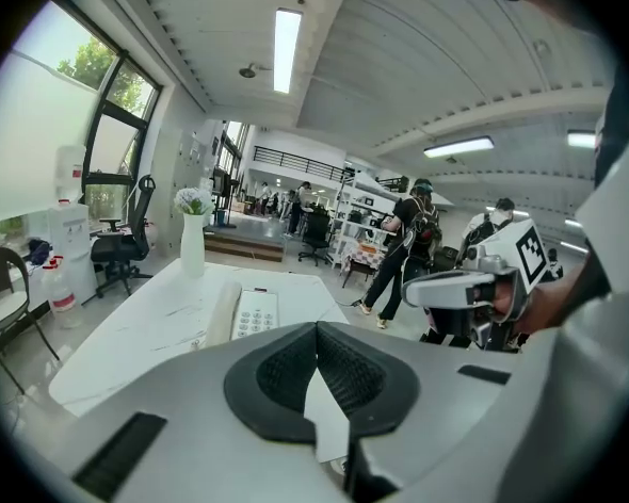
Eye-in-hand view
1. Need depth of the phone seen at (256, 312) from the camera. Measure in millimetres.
The depth is 397 millimetres.
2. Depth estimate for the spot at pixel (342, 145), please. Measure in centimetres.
I'd say 322.4 centimetres.
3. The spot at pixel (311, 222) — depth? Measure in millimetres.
Its depth is about 3532 millimetres.
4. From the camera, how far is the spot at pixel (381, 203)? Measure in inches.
The spot at pixel (381, 203) sits about 134.3 inches away.
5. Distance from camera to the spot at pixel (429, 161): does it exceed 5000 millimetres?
No
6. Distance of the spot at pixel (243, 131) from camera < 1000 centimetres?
Yes
